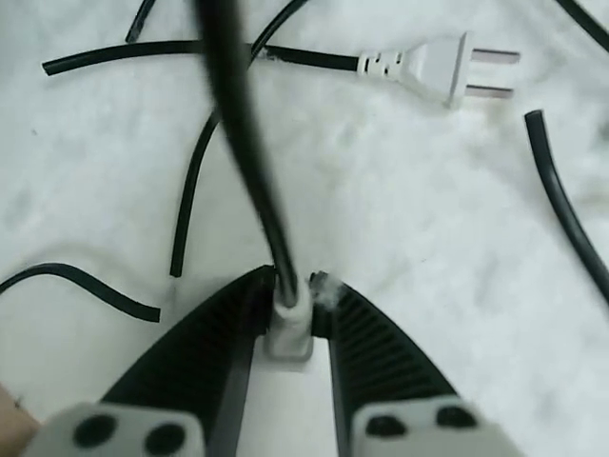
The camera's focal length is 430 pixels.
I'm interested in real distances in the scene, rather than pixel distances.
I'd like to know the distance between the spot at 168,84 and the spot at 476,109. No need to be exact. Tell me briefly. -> ~5 inches
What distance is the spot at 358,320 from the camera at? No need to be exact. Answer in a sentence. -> I'd estimate 4 inches.
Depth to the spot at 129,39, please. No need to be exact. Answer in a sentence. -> It's 7 inches away.
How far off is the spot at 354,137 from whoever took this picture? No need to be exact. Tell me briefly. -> About 6 inches from the camera.
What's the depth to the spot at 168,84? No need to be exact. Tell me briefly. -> Close to 7 inches.
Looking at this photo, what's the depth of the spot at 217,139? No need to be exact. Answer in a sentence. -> It's about 7 inches away.
